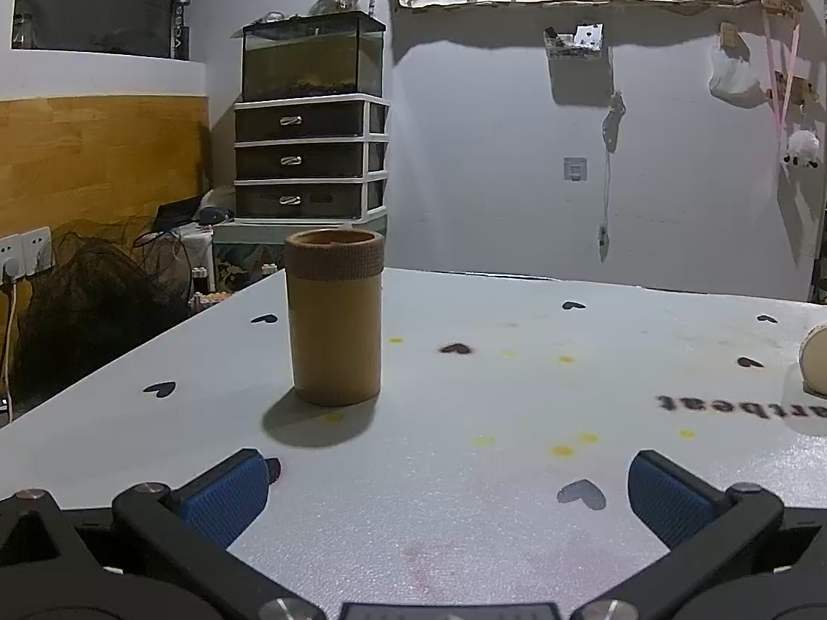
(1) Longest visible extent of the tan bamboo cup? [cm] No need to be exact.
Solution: ~13 cm
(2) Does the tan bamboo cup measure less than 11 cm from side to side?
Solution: yes
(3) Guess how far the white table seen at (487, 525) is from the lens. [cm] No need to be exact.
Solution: ~27 cm
